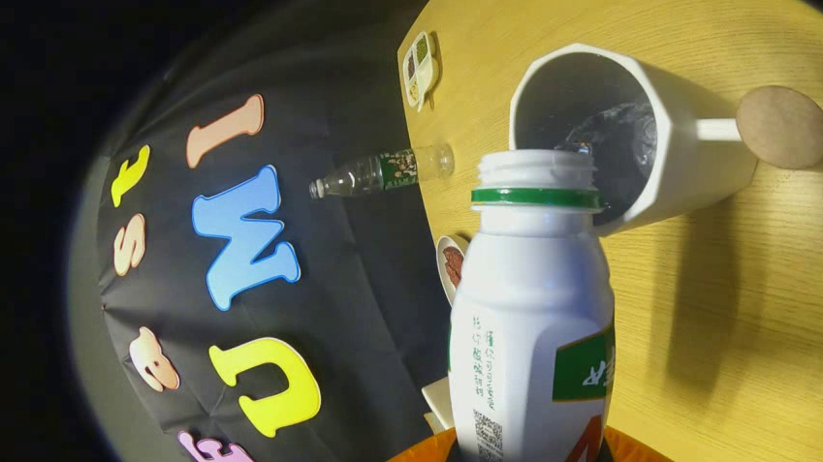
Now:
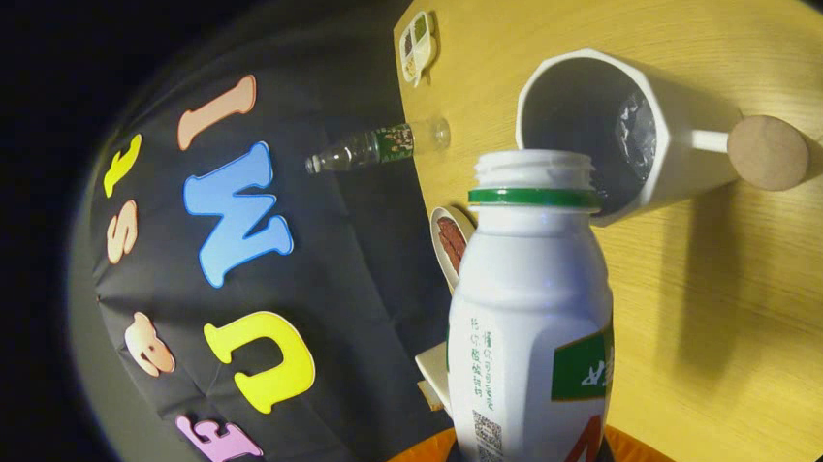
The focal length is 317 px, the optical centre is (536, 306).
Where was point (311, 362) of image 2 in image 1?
[317, 390]
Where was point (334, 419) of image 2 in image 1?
[339, 447]
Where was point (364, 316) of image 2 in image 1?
[370, 346]
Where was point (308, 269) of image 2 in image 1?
[315, 299]
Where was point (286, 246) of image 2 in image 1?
[293, 274]
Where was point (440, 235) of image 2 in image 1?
[446, 266]
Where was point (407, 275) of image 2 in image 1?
[415, 306]
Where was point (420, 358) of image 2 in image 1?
[426, 390]
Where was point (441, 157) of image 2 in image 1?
[446, 184]
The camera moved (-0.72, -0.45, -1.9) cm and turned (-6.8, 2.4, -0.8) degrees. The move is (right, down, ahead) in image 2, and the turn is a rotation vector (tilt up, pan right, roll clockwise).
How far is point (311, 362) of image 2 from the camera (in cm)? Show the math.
Match in image 1: (317, 390)
Lens distortion: too large to triangulate
Depth: about 66.2 cm
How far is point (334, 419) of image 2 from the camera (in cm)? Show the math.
Match in image 1: (339, 447)
Lens distortion: too large to triangulate
Depth: about 71.9 cm
